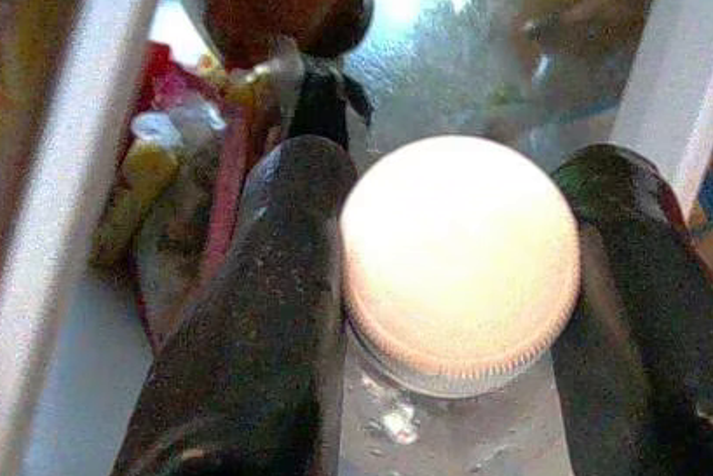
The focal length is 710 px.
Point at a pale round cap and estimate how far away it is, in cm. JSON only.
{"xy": [459, 234], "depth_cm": 8.2}
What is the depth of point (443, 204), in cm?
8.3
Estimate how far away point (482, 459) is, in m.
0.106
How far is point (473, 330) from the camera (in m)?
0.078
